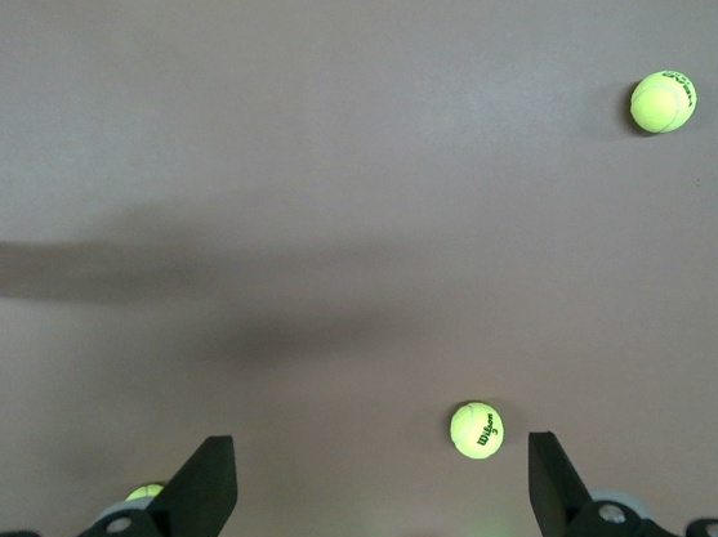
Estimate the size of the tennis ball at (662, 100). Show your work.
True span ≈ 6.6 cm
Endpoints: (650, 75), (676, 128)
Apparent span = √((676 - 650)² + (128 - 75)²) = 59 px
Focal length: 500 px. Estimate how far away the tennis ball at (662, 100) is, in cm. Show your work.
Depth = focal length × true span / apparent span = 500 × 6.6 / 59 = 55.9 cm
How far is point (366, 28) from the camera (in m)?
0.58
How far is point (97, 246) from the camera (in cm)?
64.3
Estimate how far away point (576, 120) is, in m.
0.60
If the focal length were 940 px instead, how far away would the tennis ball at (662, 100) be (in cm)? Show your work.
Depth = focal length × true span / apparent span = 940 × 6.6 / 59 = 105.2 cm
